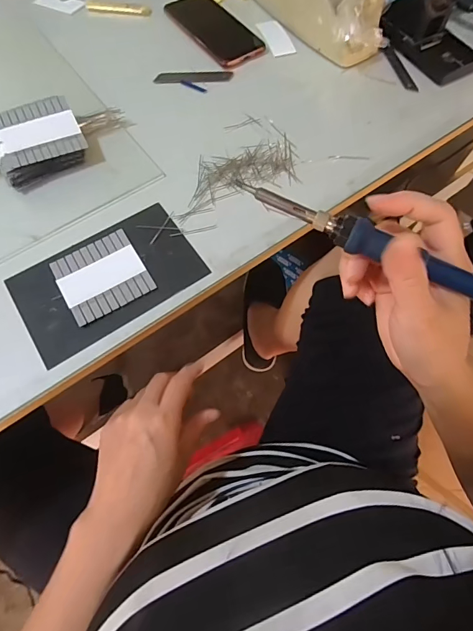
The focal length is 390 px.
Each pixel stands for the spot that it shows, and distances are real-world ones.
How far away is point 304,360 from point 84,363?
266 mm

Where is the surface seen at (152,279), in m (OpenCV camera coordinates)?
(-0.083, -0.036, 0.380)

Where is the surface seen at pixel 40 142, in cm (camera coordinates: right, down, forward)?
(-20.9, -18.5, 40.0)

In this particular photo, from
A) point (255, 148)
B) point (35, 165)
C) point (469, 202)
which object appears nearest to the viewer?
point (35, 165)

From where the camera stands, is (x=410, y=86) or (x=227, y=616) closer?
(x=227, y=616)

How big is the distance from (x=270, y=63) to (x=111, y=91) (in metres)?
0.22

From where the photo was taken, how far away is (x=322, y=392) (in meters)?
0.48

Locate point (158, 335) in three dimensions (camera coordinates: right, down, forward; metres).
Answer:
(-0.225, 0.054, 1.122)

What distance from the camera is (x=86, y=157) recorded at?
0.43 metres

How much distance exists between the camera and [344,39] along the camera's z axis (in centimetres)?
46.3

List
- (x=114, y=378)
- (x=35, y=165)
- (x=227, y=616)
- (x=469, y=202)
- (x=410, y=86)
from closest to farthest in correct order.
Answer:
(x=227, y=616) < (x=35, y=165) < (x=410, y=86) < (x=114, y=378) < (x=469, y=202)

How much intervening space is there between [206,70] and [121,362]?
0.78 meters

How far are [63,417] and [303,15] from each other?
0.76 meters

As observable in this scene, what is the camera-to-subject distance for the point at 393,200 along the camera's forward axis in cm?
22.6

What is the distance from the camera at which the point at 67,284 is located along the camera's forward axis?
1.225 feet

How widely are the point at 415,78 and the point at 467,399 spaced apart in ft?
1.48

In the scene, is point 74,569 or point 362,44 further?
point 362,44

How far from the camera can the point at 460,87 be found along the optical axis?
1.619 feet

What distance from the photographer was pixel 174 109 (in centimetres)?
46.4

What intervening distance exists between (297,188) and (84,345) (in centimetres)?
27.9

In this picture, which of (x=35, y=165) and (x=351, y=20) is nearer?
(x=35, y=165)

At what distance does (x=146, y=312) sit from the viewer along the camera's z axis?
0.37 m

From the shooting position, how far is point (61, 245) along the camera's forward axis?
0.39 metres
